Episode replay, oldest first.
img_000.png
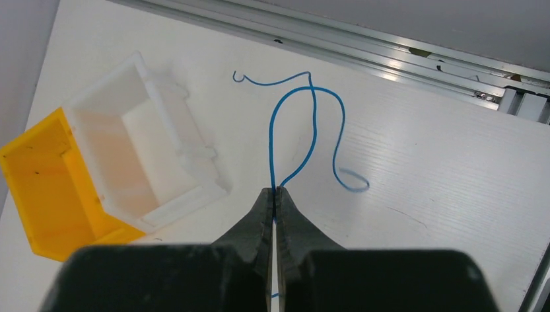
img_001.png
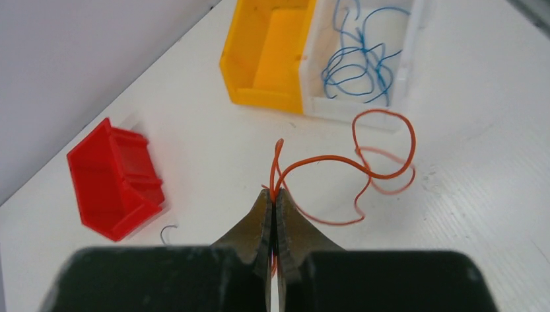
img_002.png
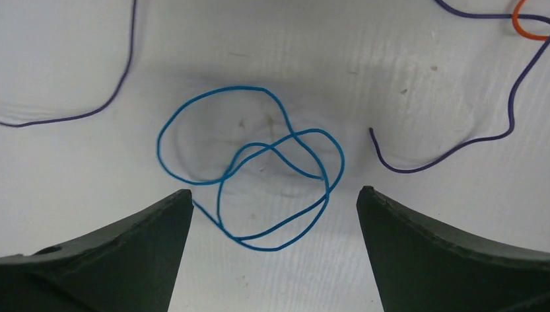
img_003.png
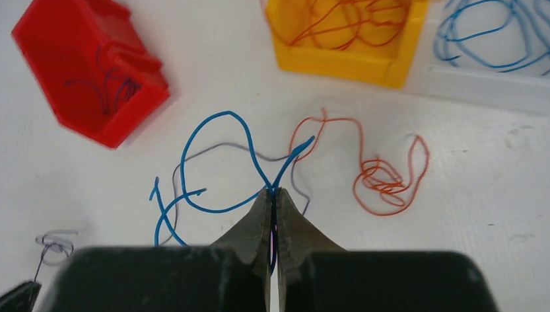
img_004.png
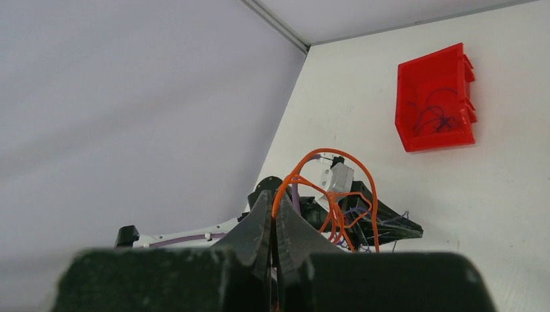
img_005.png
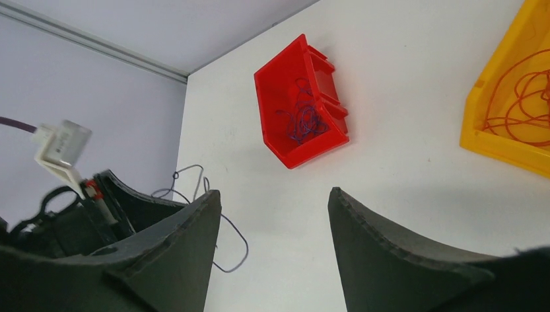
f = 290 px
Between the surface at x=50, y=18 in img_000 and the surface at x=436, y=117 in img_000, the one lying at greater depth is the surface at x=50, y=18 in img_000.
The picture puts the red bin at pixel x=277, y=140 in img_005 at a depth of 478 millimetres.
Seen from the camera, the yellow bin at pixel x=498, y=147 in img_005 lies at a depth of 275 millimetres.
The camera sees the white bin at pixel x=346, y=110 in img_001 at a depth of 352 millimetres.
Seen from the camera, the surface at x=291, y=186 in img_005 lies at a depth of 512 millimetres.
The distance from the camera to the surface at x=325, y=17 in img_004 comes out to 826 millimetres.
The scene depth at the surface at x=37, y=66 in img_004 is 622 millimetres.
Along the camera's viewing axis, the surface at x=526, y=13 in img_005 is 248 millimetres out.
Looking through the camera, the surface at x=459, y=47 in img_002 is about 133 millimetres away.
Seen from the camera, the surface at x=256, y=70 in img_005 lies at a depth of 652 millimetres.
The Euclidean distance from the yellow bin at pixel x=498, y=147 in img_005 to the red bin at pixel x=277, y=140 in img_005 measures 296 millimetres.
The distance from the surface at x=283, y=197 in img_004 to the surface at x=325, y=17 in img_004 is 829 millimetres.
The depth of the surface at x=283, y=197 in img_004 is 126 millimetres.
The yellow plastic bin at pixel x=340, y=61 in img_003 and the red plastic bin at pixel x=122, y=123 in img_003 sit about 273 millimetres from each other.
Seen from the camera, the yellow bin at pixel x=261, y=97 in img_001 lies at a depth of 401 millimetres.
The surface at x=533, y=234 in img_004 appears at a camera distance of 408 millimetres.
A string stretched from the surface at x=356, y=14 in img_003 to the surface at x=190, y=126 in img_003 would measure 231 millimetres.
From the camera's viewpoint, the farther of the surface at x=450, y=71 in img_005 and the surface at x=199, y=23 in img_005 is the surface at x=199, y=23 in img_005.
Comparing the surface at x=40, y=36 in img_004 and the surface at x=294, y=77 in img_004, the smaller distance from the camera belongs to the surface at x=40, y=36 in img_004.
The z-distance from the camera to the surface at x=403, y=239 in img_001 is 334 millimetres.
